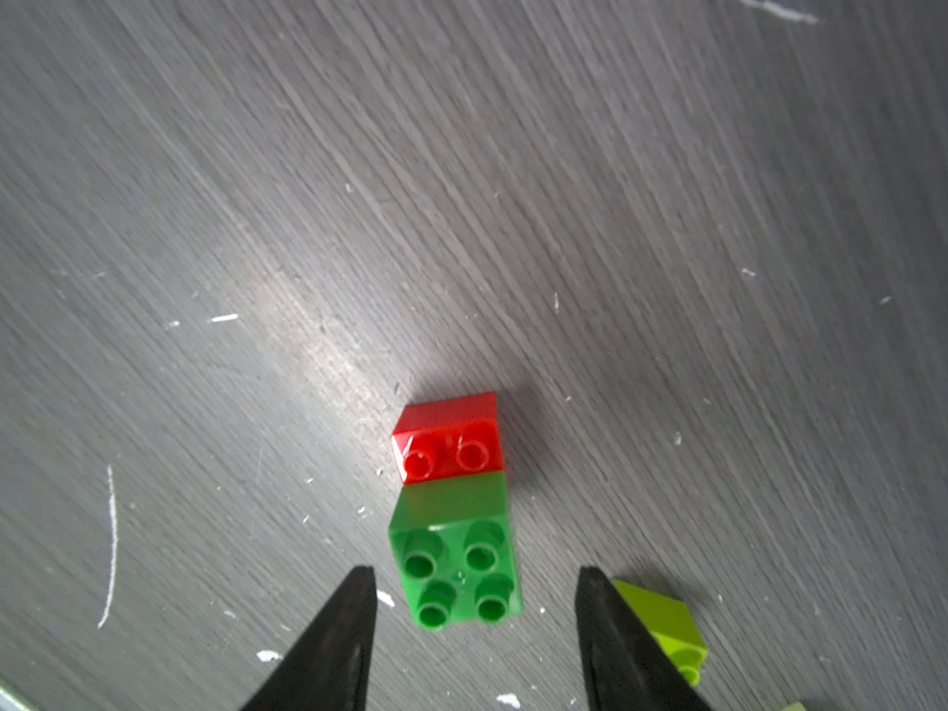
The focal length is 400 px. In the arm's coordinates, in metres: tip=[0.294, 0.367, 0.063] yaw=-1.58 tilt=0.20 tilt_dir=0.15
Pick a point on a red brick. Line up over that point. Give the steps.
Red brick: at (448, 439)
Spot straight below the gripper: (491, 560)
Error right in the image ≈ -0.013 m
Error up in the image ≈ 0.022 m
Image right, in the arm's axes = (cos(yaw), sin(yaw)) = (cos(-1.58), sin(-1.58)) = (-0.009, -1.000)
Image up, in the arm's axes = (-sin(yaw), cos(yaw)) = (1.000, -0.009)
Move = error right · image right + error up · image up = -0.013 · (-0.009, -1.000) + 0.022 · (1.000, -0.009) = (0.022, 0.013) m
New position = tip + move = (0.294, 0.367) + (0.022, 0.013) = (0.316, 0.380) m
Distance to move = √(0.022² + 0.013²) = 0.026 m
Lined up already (within 0.02 m)? 0.026 ≥ 0.02, so no
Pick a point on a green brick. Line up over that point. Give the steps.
Green brick: at (457, 567)
Spot straight below the gripper: (491, 560)
Error right in the image ≈ -0.009 m
Error up in the image ≈ -0.003 m
Image right, in the arm's axes = (cos(yaw), sin(yaw)) = (cos(-1.58), sin(-1.58)) = (-0.009, -1.000)
Image up, in the arm's axes = (-sin(yaw), cos(yaw)) = (1.000, -0.009)
Move = error right · image right + error up · image up = -0.009 · (-0.009, -1.000) + (-0.003) · (1.000, -0.009) = (-0.003, 0.009) m
New position = tip + move = (0.294, 0.367) + (-0.003, 0.009) = (0.291, 0.376) m
Distance to move = √((-0.003)² + 0.009²) = 0.009 m
Lined up already (within 0.02 m)? 0.009 < 0.02, so yes
